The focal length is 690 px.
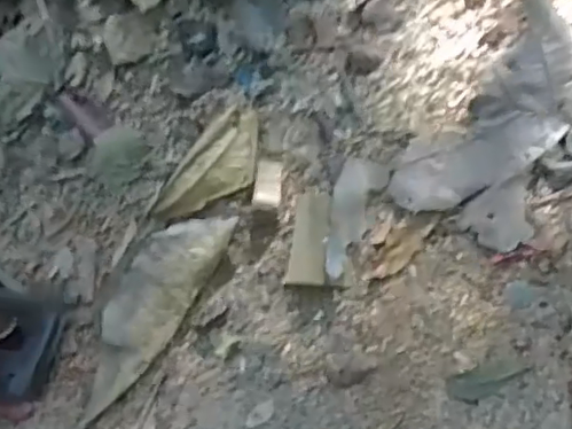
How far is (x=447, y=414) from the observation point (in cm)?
72.4

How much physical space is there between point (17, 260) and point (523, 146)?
1.866 ft

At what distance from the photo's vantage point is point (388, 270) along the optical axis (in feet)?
2.447

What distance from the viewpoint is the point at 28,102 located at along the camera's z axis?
2.530 feet

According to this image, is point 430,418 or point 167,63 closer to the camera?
point 430,418

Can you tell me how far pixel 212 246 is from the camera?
746mm

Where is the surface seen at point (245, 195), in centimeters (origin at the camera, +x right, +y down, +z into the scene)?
(-4.4, -2.1, 76.4)

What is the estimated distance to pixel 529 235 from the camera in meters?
0.740

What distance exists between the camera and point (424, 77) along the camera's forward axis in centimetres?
77.1

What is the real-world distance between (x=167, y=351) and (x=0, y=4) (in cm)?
42.9

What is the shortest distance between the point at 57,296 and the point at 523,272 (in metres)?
0.503

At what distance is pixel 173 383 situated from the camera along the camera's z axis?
2.451 ft

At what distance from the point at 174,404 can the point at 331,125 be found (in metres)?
0.349

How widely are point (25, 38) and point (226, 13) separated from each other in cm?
22.1

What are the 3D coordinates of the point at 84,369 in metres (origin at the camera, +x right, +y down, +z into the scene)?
(-0.221, 0.170, 0.762)

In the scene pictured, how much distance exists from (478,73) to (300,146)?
0.692ft

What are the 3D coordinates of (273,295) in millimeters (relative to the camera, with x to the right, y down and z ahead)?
(-14, 89, 762)

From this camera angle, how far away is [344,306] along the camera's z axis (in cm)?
74.6

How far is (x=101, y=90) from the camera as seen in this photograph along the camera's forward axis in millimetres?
799
